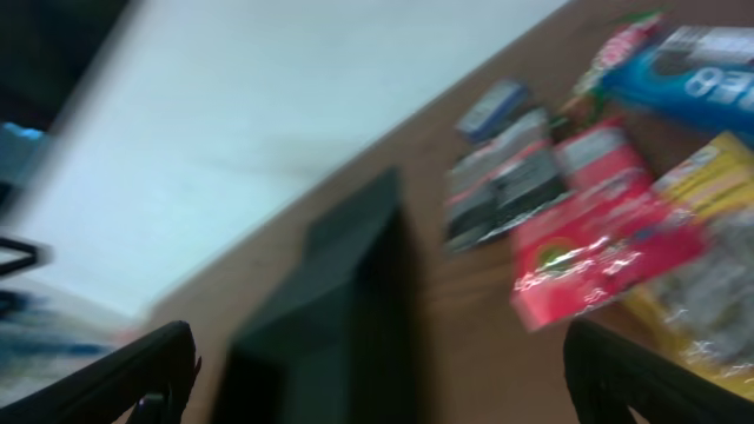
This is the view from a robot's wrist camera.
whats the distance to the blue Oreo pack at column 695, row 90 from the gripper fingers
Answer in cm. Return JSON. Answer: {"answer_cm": 28.0}
